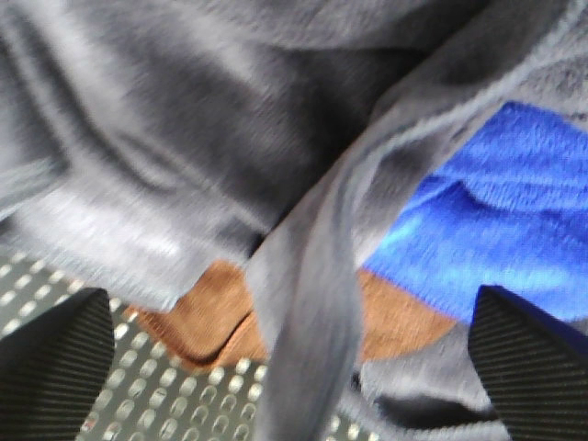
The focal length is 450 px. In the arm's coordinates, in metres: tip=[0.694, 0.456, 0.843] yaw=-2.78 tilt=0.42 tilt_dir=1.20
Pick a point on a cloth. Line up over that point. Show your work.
Cloth: at (499, 216)
Spot straight below the gripper: (292, 319)
Gap right in the image ~ 0.054 m
Gap up in the image ~ 0.004 m
Image right, in the arm's axes = (cos(yaw), sin(yaw)) = (cos(-2.78), sin(-2.78)) = (-0.935, -0.354)
Image up, in the arm's axes = (-sin(yaw), cos(yaw)) = (0.354, -0.935)
Move = gap right * image right + gap up * image up = 0.054 * (-0.935, -0.354) + 0.004 * (0.354, -0.935) = (-0.049, -0.023) m
New position = tip + move = (0.694, 0.456) + (-0.049, -0.023) = (0.645, 0.433) m
Distance to move = sqrt((-0.049)**2 + (-0.023)**2) = 0.054 m
Lined up before moving (within 0.02 m)? 0.054 >= 0.02, so no
